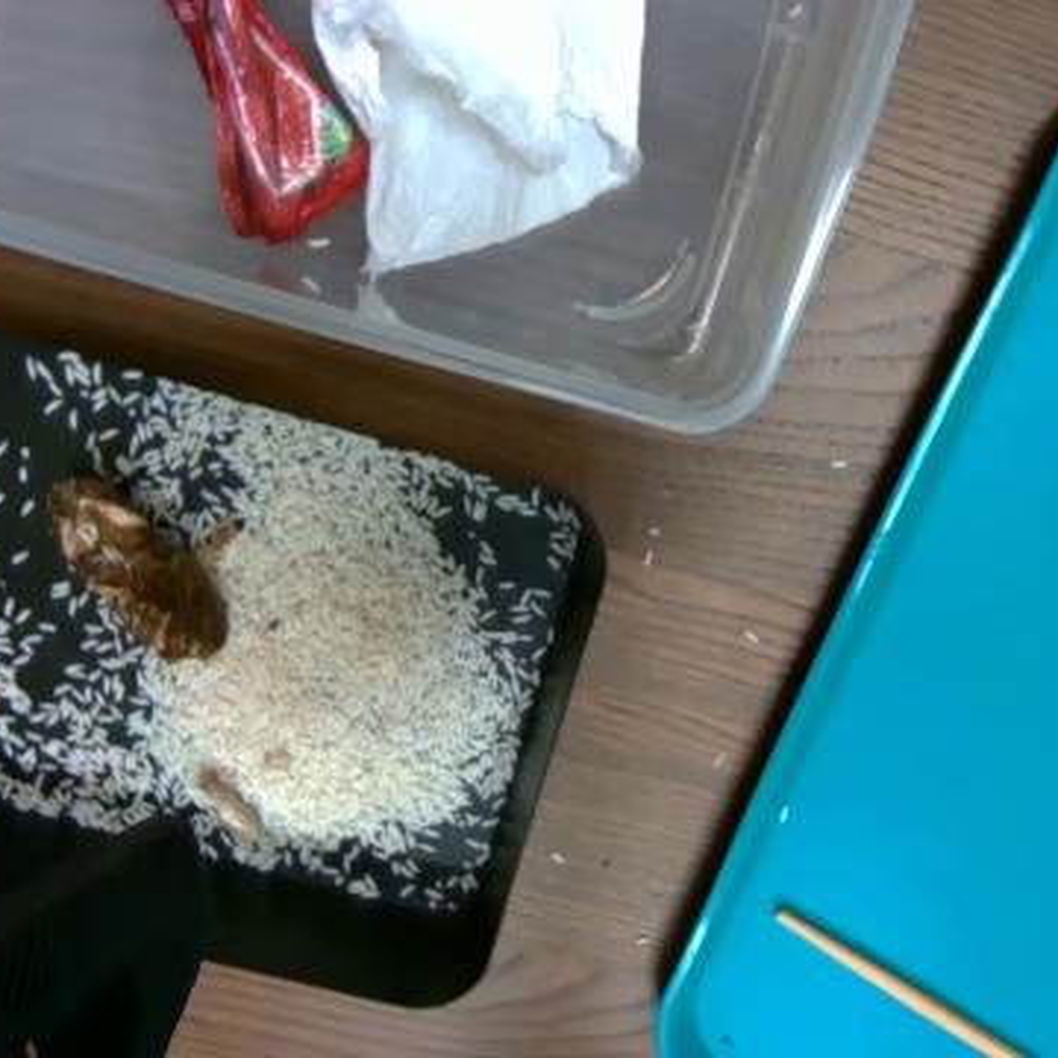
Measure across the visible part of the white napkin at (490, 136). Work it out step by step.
True size: about 7.7 cm
Edge pixels: (368, 136), (636, 136)
Size in the image = 636 - 368 = 268 px
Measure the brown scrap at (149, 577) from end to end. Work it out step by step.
True size: about 7.3 cm
Edge pixels: (59, 483), (216, 647)
Size in the image = sqrt((216 - 59)^2 + (647 - 483)^2) = 227 px
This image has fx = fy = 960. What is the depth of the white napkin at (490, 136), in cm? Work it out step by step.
Depth = focal length * true size / size in the image = 960 * 7.7 / 268 = 27.6 cm
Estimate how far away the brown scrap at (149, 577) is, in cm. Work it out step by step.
Depth = focal length * true size / size in the image = 960 * 7.3 / 227 = 30.9 cm
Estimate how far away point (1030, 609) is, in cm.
33.9
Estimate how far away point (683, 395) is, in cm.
31.7
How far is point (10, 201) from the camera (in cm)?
29.6
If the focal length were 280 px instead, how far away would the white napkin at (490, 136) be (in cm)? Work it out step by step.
Depth = focal length * true size / size in the image = 280 * 7.7 / 268 = 8.0 cm
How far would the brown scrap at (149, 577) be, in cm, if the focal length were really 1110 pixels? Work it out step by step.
Depth = focal length * true size / size in the image = 1110 * 7.3 / 227 = 35.7 cm
